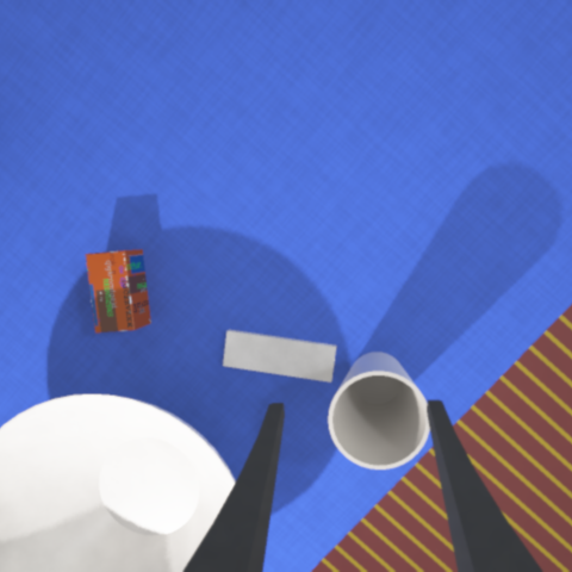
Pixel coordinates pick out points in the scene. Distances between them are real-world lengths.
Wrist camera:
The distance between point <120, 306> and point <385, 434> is 24.9cm.
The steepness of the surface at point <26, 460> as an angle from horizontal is 52 deg.
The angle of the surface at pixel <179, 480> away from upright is 90 deg.
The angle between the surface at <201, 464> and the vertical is 45 deg.
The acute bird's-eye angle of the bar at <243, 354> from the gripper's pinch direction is 9 deg.
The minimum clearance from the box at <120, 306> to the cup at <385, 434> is 18.6cm.
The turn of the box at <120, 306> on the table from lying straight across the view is 85 deg.
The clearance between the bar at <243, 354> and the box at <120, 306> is 7.3cm.
